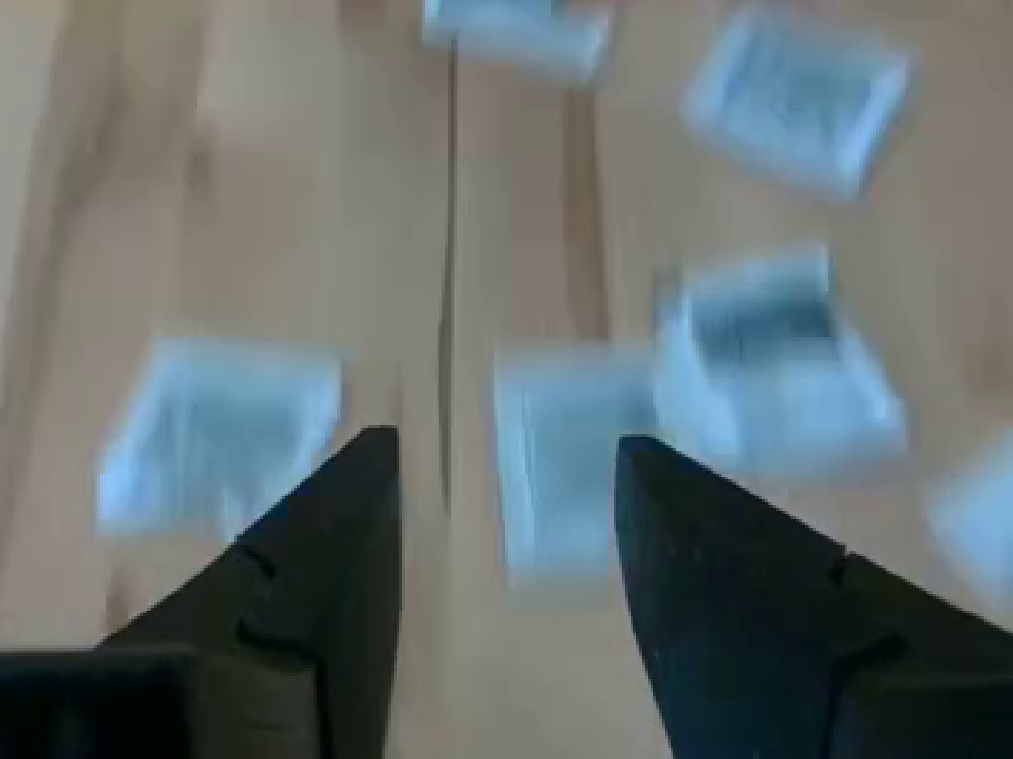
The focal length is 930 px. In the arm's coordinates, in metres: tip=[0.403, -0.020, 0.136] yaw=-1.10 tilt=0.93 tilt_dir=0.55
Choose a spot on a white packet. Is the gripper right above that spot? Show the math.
White packet: at (218, 446)
Spot straight below the gripper: (540, 684)
Error right in the image: about -0.082 m
Error up in the image: about 0.062 m
Image right, in the arm's axes = (cos(yaw), sin(yaw)) = (cos(-1.10), sin(-1.10)) = (0.454, -0.891)
Image up, in the arm's axes = (-sin(yaw), cos(yaw)) = (0.891, 0.454)
Move = error right * image right + error up * image up = -0.082 * (0.454, -0.891) + 0.062 * (0.891, 0.454) = (0.018, 0.101) m
Target = tip + move = (0.403, -0.020) + (0.018, 0.101) = (0.421, 0.081) m
Length of the move = sqrt(0.018^2 + 0.101^2) = 0.103 m
Lined up (within 0.02 m)? 0.103 >= 0.02, so no
